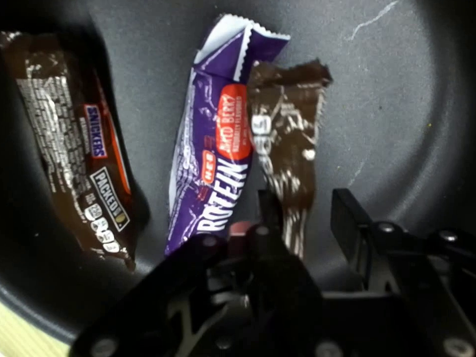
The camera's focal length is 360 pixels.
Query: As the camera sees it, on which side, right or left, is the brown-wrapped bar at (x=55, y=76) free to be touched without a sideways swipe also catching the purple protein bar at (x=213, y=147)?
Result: left
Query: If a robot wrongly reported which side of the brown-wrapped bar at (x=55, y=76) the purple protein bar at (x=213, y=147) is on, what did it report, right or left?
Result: left
